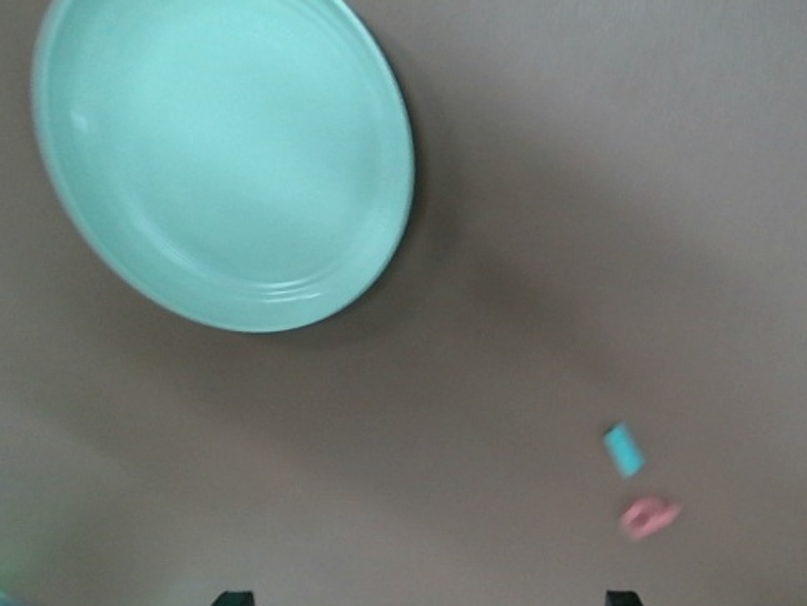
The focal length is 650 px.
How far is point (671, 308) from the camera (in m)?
0.374
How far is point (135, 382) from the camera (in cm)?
43.2
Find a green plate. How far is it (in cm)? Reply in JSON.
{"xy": [220, 112], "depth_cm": 34.7}
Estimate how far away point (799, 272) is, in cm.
35.7
